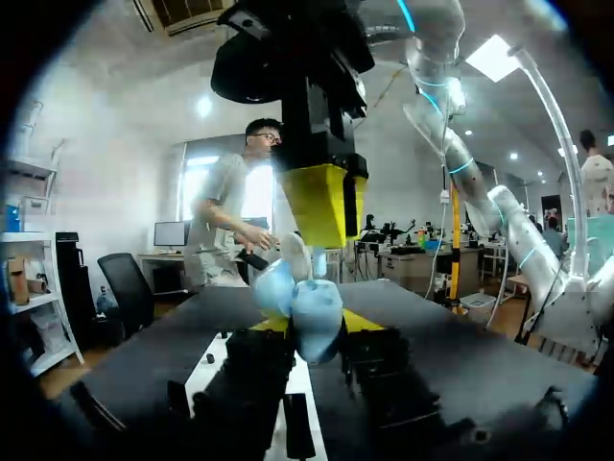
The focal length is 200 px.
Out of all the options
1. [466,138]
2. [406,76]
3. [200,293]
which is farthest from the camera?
[466,138]

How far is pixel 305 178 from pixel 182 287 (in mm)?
2927

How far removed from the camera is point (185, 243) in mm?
2200

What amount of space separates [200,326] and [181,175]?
10.013 ft

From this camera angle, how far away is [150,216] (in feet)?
6.957

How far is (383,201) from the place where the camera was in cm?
273.5

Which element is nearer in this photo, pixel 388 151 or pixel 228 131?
pixel 228 131

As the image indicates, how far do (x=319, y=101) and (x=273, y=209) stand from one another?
2722mm

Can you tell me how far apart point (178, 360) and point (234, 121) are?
2.832 meters

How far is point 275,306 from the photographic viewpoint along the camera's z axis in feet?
0.293

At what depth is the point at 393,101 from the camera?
2.031 m

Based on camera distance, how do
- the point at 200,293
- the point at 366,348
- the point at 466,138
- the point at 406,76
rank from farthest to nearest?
the point at 466,138 > the point at 406,76 > the point at 200,293 > the point at 366,348

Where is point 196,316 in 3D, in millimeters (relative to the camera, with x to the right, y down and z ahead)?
(-281, 191, 386)

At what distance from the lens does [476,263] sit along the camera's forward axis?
1595 mm

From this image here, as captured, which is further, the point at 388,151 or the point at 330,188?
the point at 388,151

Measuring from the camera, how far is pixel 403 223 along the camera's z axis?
8.986 feet

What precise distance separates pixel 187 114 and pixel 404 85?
8.863ft

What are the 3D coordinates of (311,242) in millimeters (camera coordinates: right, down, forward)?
(-2, 4, 94)

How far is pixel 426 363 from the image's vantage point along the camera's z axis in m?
0.210

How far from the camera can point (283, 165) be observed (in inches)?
3.03

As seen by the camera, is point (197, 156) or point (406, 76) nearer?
point (406, 76)

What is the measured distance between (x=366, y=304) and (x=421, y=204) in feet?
9.185

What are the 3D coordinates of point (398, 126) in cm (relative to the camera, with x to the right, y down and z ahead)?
(126.3, -166.0, 258.6)
